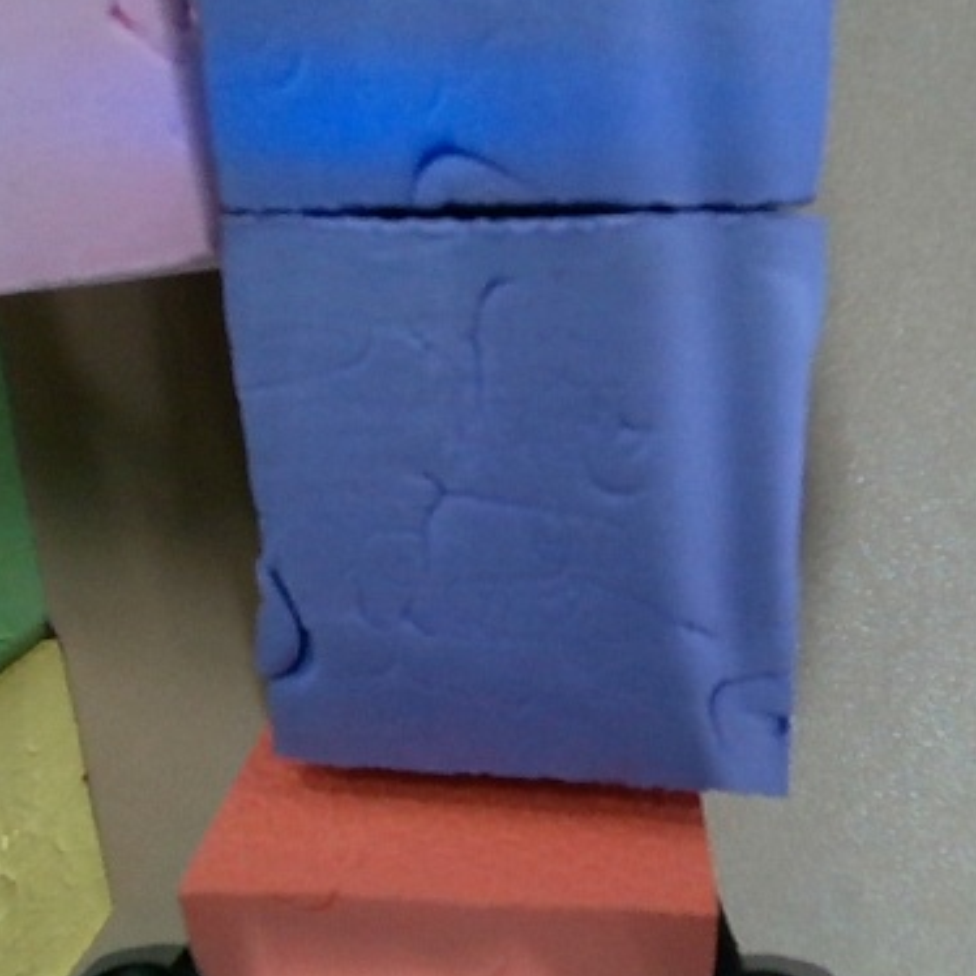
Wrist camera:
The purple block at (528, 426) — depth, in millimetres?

102

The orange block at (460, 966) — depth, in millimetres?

109

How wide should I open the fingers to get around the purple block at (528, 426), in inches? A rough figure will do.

2

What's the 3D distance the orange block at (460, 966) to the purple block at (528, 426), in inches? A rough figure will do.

2

